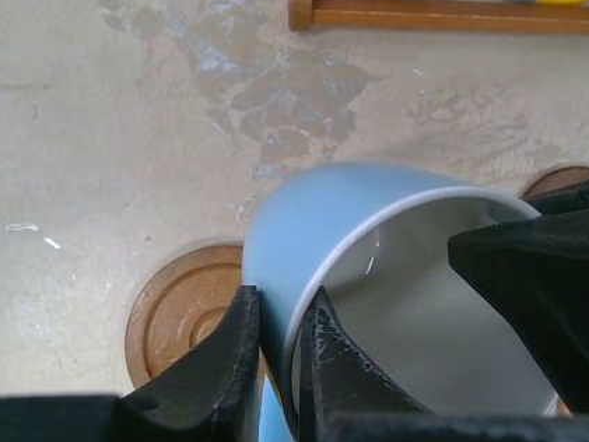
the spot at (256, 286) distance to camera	15.1 centimetres
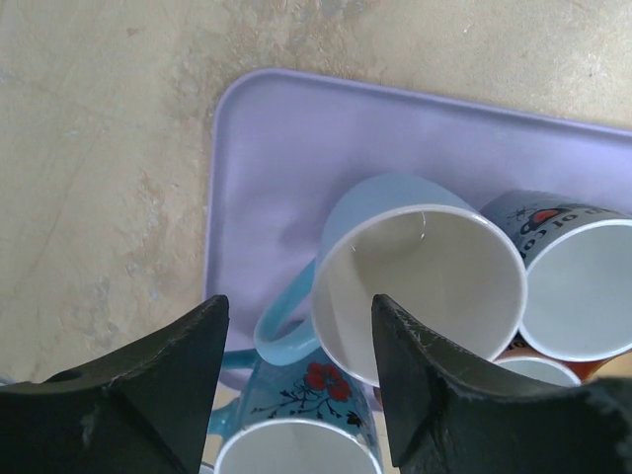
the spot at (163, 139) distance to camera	23.2 centimetres
